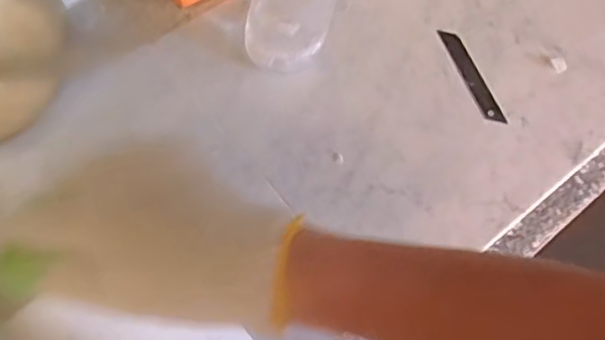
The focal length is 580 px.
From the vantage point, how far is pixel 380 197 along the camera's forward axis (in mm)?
463

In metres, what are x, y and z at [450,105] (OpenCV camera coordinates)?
(0.122, -0.055, 0.514)

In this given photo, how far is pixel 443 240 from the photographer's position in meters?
0.461

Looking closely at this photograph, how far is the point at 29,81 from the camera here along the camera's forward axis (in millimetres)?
433

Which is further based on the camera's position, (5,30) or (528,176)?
(528,176)

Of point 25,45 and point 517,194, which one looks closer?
point 25,45

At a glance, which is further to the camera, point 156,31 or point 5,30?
point 156,31

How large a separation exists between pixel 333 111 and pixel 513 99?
0.519ft

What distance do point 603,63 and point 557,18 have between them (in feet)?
0.186

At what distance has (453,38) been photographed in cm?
54.8

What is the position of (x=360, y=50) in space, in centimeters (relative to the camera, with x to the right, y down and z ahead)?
(4.9, -10.5, 51.9)

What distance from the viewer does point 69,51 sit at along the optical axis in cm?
46.0

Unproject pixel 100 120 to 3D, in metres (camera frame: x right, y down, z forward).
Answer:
(-0.162, -0.040, 0.446)

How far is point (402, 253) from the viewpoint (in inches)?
11.18

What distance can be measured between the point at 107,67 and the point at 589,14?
45.0cm

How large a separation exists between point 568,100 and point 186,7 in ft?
1.125

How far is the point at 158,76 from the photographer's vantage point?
474 mm

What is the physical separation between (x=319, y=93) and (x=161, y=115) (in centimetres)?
13.3

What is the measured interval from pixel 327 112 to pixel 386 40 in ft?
0.320

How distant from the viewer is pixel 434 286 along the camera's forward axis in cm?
28.5

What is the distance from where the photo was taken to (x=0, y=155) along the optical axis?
1.350ft
